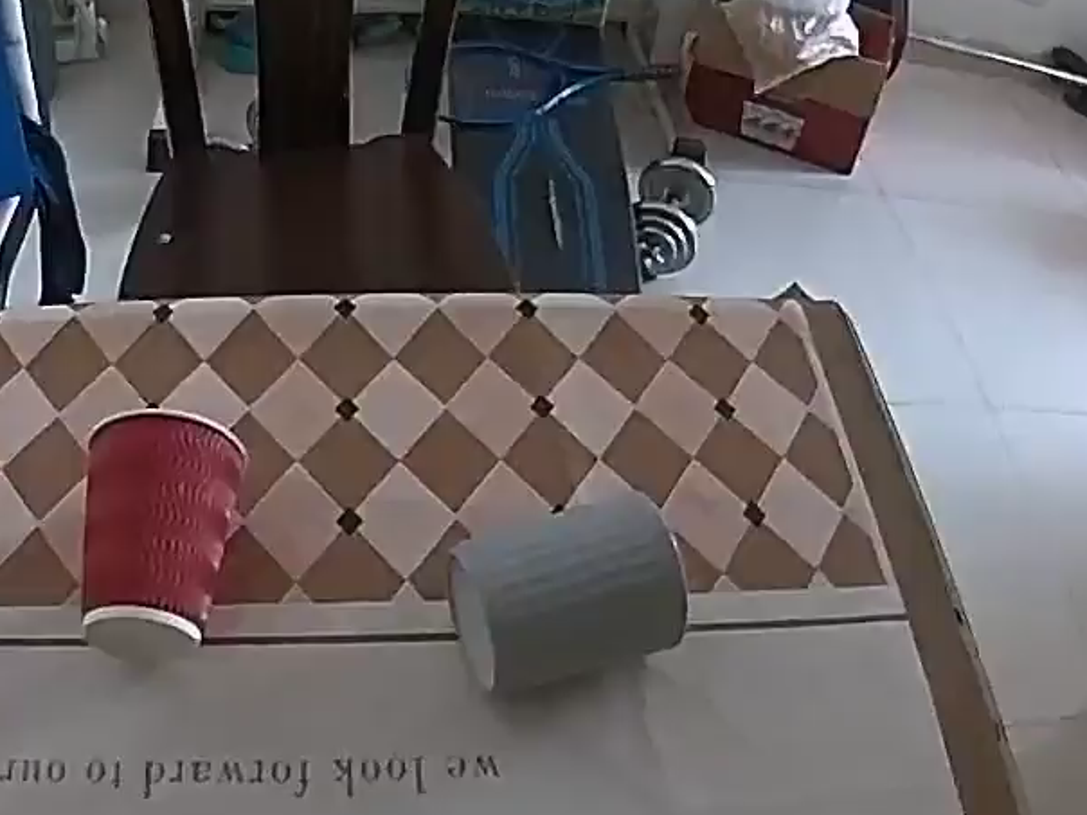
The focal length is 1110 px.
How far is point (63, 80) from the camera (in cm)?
215.0
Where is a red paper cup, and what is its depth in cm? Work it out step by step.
Position in the image: (161, 474)
Opposite edges: (155, 660), (170, 410)
Size in pixels = √((170 - 155)² + (660 - 410)²) = 250 px
True size ≈ 12.8 cm
Depth = focal length · true size / size in pixels = 1110 · 12.8 / 250 = 56.8 cm
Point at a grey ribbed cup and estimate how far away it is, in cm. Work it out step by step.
Position in the image: (560, 594)
Opposite edges: (547, 516), (588, 671)
Size in pixels = √((588 - 547)² + (671 - 516)²) = 160 px
True size ≈ 7.8 cm
Depth = focal length · true size / size in pixels = 1110 · 7.8 / 160 = 54.1 cm
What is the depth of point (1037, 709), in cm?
140.6
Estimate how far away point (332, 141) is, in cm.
135.5
